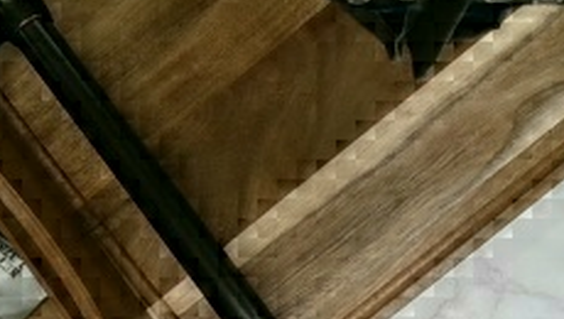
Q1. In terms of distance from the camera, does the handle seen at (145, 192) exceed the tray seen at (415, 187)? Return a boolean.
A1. False

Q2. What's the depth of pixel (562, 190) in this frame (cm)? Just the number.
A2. 43.4

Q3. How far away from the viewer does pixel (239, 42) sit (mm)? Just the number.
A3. 455

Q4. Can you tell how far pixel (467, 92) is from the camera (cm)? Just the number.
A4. 44.2

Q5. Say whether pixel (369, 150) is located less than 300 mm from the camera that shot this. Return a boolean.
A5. False

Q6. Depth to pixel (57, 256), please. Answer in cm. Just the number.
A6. 35.6

